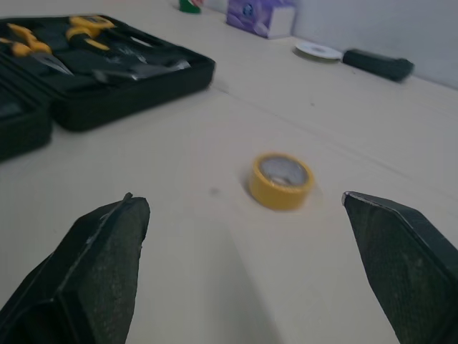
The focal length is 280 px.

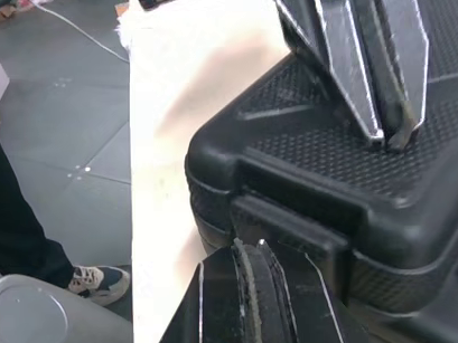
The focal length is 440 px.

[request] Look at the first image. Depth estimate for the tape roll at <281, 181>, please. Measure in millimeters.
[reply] 198mm.
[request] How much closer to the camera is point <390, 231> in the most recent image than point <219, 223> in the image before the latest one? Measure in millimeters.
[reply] 94mm.
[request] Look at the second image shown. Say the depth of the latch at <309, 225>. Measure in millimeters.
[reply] 94mm.
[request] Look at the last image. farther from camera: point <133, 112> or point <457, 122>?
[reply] Point <133, 112>.
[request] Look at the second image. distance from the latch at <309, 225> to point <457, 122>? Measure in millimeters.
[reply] 37mm.
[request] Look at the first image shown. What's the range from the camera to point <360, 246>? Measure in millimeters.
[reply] 90mm.
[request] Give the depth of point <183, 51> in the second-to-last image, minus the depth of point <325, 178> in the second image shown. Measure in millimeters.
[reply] 261mm.
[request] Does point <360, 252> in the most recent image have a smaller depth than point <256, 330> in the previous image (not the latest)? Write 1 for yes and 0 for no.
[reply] 1
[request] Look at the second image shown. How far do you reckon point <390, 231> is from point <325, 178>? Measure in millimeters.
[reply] 17mm.
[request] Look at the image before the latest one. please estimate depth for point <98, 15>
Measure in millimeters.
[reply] 411mm.
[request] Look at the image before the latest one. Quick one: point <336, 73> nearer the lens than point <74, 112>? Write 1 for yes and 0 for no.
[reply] 0
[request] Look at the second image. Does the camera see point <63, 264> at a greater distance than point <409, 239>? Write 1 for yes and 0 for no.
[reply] 1
